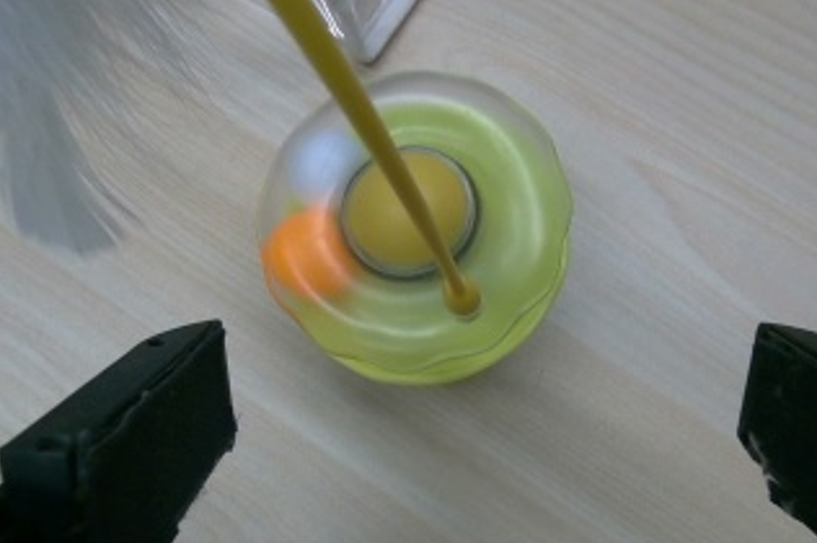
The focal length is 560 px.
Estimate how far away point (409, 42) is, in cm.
21.8
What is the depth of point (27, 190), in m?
0.207
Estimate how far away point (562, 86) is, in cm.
21.6
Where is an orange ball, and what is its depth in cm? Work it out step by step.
Pixel: (308, 262)
Endpoints: (266, 278), (346, 240)
Apparent size = sqrt((346 - 266)^2 + (278 - 240)^2) = 89 px
Real size: about 2.4 cm
Depth = focal length * real size / apparent size = 560 * 2.4 / 89 = 15.1 cm
